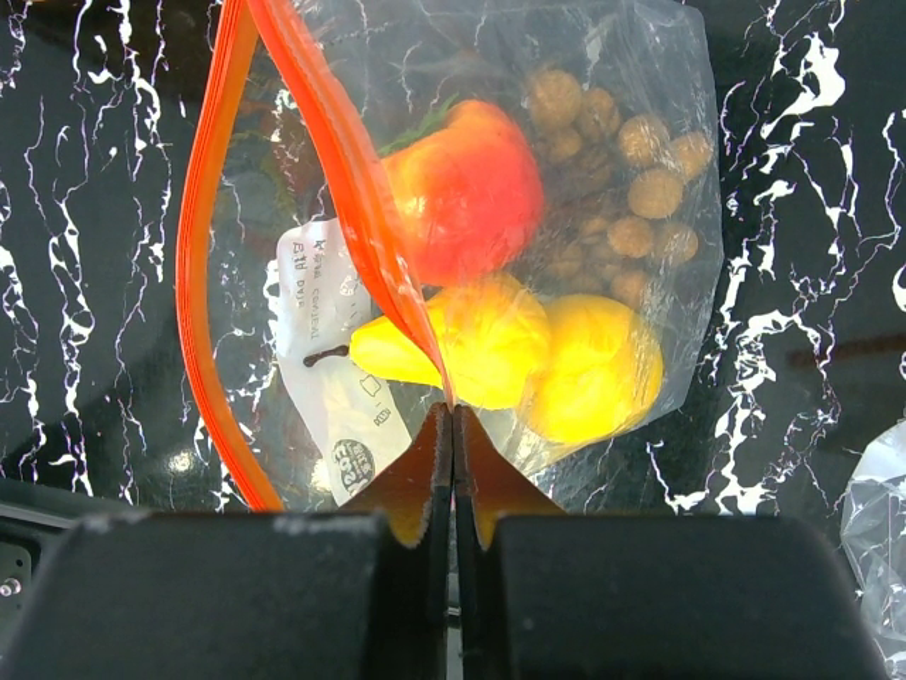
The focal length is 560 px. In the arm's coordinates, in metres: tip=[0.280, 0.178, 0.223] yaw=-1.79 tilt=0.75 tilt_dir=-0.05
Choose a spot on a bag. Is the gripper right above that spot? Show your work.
Bag: pixel (455, 201)
Where the gripper would land: (490, 359)
Error right in the image ≈ -0.014 m
Error up in the image ≈ 0.069 m
Image right, in the arm's axes = (cos(yaw), sin(yaw)) = (cos(-1.79), sin(-1.79)) = (-0.217, -0.976)
Image up, in the arm's axes = (-sin(yaw), cos(yaw)) = (0.976, -0.217)
Move = error right × image right + error up × image up = -0.014 × (-0.217, -0.976) + 0.069 × (0.976, -0.217) = (0.070, -0.001) m
New position = tip + move = (0.280, 0.178) + (0.070, -0.001) = (0.350, 0.177) m
Length of the move = √(0.070² + (-0.001)²) = 0.070 m
Lined up (within 0.02 m)? 0.070 ≥ 0.02, so no
